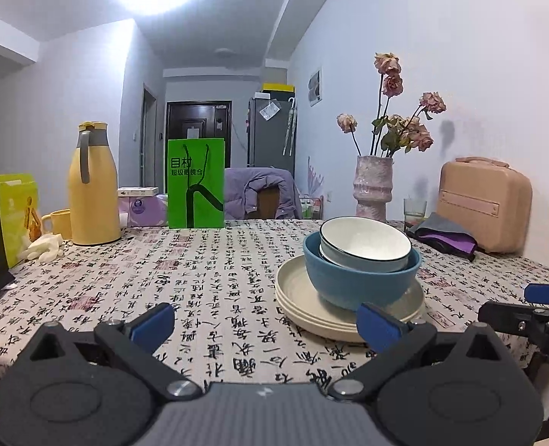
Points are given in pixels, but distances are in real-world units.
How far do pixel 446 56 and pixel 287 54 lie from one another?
324.9cm

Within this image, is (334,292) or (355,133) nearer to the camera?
(334,292)

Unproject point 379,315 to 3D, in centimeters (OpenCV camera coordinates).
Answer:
(4.7, 4.1, 11.6)

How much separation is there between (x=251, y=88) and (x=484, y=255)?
511.6 centimetres

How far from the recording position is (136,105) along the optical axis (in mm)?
3120

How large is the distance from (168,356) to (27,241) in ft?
1.755

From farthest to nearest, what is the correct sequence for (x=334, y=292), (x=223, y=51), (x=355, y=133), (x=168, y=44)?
(x=223, y=51), (x=168, y=44), (x=355, y=133), (x=334, y=292)

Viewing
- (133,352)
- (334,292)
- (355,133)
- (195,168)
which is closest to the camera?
(133,352)

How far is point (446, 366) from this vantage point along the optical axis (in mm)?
60

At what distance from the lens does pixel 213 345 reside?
28.3 cm

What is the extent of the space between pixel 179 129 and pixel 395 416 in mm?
5457

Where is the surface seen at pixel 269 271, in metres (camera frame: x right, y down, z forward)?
(-0.009, 0.088, 0.519)

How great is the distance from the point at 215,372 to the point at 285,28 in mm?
3508

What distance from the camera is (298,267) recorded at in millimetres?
421

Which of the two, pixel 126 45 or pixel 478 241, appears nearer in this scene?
pixel 478 241

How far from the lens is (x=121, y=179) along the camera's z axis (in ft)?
9.302

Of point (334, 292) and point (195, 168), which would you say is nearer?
point (334, 292)

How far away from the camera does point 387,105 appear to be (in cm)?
139.0

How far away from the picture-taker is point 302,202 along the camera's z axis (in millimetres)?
2424

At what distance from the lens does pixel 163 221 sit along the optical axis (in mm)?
863

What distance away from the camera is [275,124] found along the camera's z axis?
3391 millimetres

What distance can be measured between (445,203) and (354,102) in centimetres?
126.8

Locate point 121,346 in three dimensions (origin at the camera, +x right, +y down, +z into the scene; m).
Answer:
(-0.046, 0.037, 0.071)
